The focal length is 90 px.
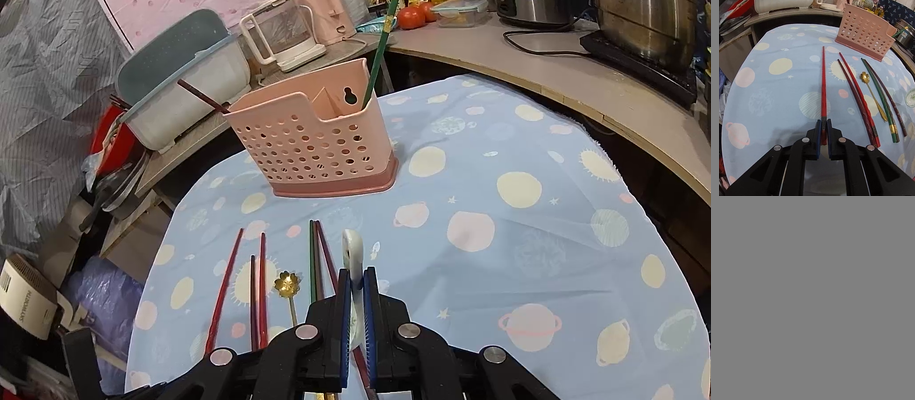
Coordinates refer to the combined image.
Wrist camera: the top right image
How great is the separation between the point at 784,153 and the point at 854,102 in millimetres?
139

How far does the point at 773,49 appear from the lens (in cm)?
20.7

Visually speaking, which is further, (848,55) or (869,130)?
(848,55)

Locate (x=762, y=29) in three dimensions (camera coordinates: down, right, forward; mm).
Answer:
(-415, -348, 377)

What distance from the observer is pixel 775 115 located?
0.128 m

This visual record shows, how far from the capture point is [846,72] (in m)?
0.192

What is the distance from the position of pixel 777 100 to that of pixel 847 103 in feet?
0.384

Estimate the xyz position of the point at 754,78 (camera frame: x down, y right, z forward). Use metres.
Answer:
(-0.038, -0.126, 0.153)

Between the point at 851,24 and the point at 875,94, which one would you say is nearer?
the point at 875,94

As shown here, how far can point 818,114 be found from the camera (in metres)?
0.137

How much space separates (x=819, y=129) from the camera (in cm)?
9.2

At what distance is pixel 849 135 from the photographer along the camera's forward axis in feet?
0.410

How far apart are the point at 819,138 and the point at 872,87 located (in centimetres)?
17.0

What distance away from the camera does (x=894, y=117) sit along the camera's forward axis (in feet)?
0.487

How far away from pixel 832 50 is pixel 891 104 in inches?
8.19

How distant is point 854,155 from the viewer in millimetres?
50

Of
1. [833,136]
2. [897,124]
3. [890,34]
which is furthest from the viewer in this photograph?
[890,34]
